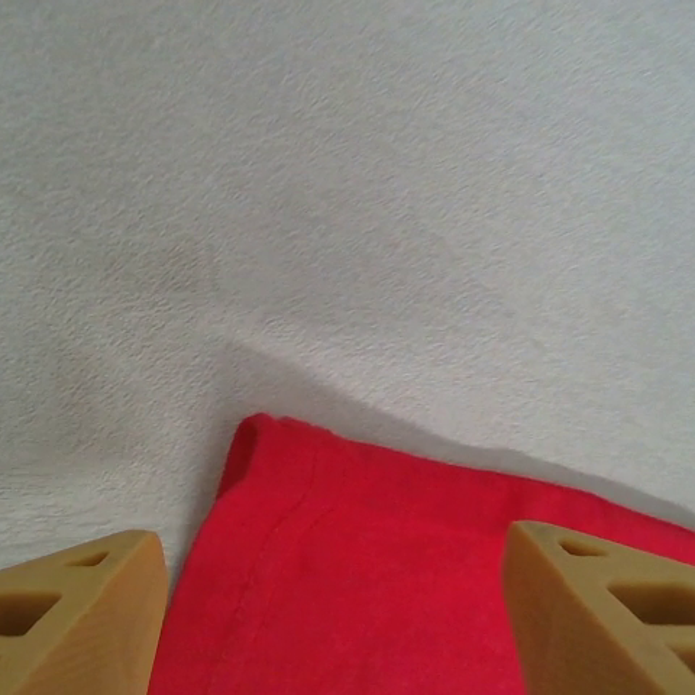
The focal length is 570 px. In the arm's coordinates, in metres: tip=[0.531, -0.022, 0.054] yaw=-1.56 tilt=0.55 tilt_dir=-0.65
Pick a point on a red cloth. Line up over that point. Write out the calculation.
Red cloth: at (340, 575)
Where the gripper would land: (283, 501)
Offset right in the image ≈ 0.014 m
Offset up in the image ≈ -0.019 m
Image right, in the arm's axes = (cos(yaw), sin(yaw)) = (cos(-1.56), sin(-1.56)) = (0.011, -1.000)
Image up, in the arm's axes = (-sin(yaw), cos(yaw)) = (1.000, 0.011)
Move = offset right × image right + offset up × image up = 0.014 × (0.011, -1.000) + (-0.019) × (1.000, 0.011) = (-0.019, -0.014) m
Target = tip + move = (0.531, -0.022) + (-0.019, -0.014) = (0.512, -0.036) m
Length of the move = √((-0.019)² + (-0.014)²) = 0.024 m
Lined up before moving (within 0.02 m)? 0.024 ≥ 0.02, so no
